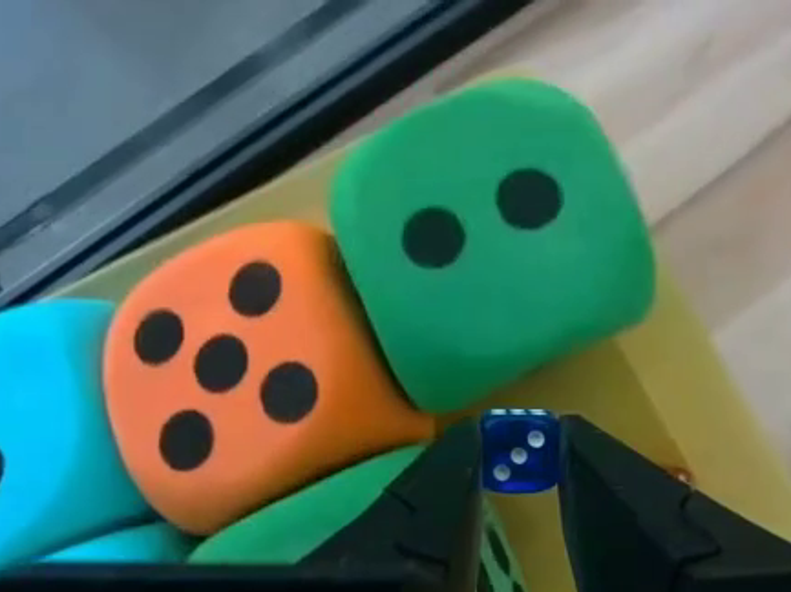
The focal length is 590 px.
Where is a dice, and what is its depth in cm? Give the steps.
Location: (492, 236)
Opposite edges: (362, 298), (621, 168)
Span in pixels = sqrt((621 - 362)**2 + (298 - 168)**2) = 290 px
True span ~ 7.6 cm
Depth = focal length * true span / span in pixels = 590 * 7.6 / 290 = 15.5 cm
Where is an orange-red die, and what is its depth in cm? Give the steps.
Location: (253, 399)
Opposite edges: (113, 429), (363, 319)
Span in pixels = sqrt((363 - 113)**2 + (429 - 319)**2) = 273 px
True span ~ 7.8 cm
Depth = focal length * true span / span in pixels = 590 * 7.8 / 273 = 16.9 cm
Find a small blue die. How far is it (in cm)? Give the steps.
Location: (521, 430)
Opposite edges: (519, 410), (519, 492)
Span in pixels = 492 - 410 = 82 px
True span ~ 1.5 cm
Depth = focal length * true span / span in pixels = 590 * 1.5 / 82 = 10.8 cm
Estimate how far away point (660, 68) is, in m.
0.269
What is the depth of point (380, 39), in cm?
28.5
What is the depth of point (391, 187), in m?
0.159
